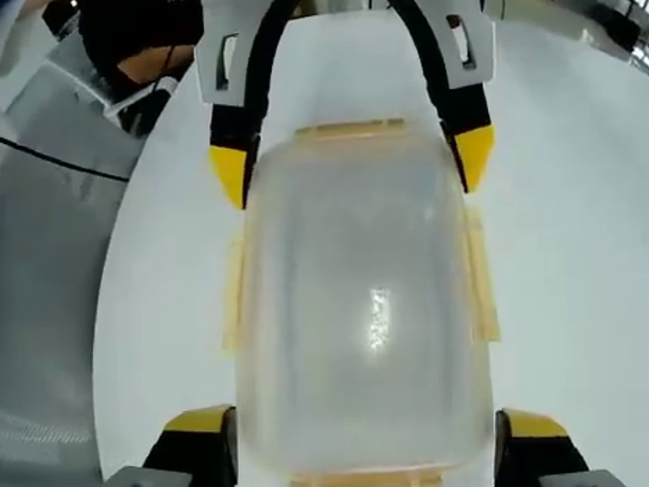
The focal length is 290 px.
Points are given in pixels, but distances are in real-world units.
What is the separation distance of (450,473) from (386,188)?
0.186 meters

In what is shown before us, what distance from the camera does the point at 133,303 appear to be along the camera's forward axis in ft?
0.740

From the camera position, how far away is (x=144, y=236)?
0.253 metres

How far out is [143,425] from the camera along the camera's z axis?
17.7 cm

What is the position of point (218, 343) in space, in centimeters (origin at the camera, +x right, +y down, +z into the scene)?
(-7.8, 6.9, 19.3)

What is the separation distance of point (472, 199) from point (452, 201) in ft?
0.170

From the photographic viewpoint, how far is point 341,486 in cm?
10.3

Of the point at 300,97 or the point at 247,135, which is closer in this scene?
the point at 247,135

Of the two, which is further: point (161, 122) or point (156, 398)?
point (161, 122)

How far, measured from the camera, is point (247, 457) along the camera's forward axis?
15.4 centimetres

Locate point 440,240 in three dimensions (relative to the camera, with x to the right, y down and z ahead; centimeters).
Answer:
(6.7, -0.3, 16.2)

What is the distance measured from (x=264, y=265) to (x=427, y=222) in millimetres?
100

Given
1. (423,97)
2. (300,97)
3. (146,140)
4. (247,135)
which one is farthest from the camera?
(146,140)

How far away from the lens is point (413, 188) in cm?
17.4

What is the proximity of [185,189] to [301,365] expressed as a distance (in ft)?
0.680

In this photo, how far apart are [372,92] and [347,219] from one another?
17.3cm

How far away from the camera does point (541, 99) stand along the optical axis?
9.49 inches

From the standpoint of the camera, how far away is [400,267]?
0.536 ft

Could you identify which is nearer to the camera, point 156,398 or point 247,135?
point 247,135

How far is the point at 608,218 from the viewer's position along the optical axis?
6.75 inches

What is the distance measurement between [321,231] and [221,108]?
3.65 inches

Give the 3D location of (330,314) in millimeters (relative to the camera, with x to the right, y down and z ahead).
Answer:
(3, 40, 161)

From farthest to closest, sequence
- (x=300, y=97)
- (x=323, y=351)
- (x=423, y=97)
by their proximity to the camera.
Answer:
(x=300, y=97)
(x=423, y=97)
(x=323, y=351)
